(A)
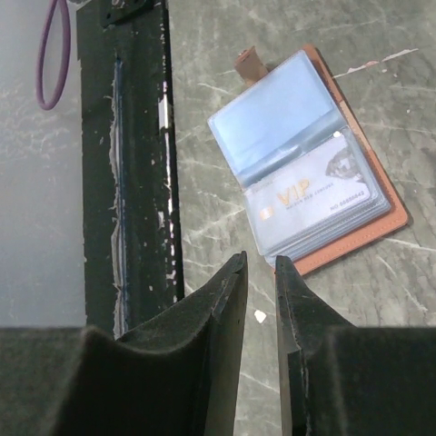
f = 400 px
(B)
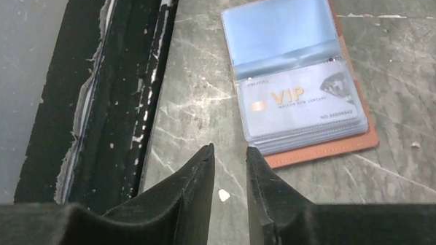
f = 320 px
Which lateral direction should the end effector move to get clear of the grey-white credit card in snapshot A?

Left.

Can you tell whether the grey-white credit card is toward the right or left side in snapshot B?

Right.

